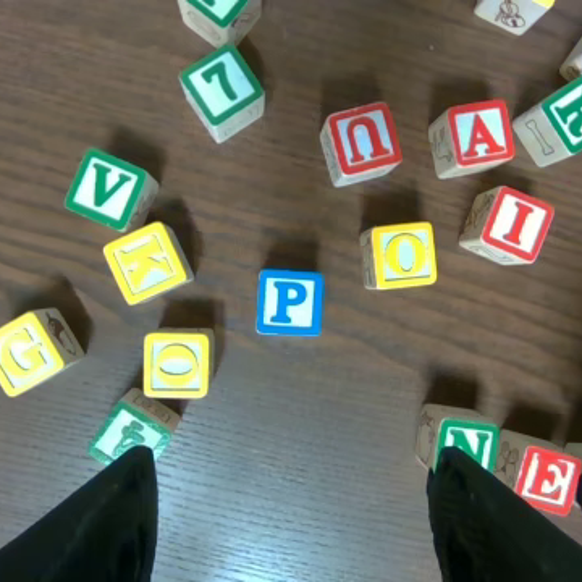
Prompt: Suppose the picture is rotated 270 degrees counterclockwise. Is the yellow-topped end cube located at (177,353) then in the bottom or top half?
Response: top

Prompt: In a pixel editor, which arrow, right or left, would you hold to drag a marker placed on the yellow-topped end cube located at (177,353) over to the yellow cube located at (29,348)?
Response: left

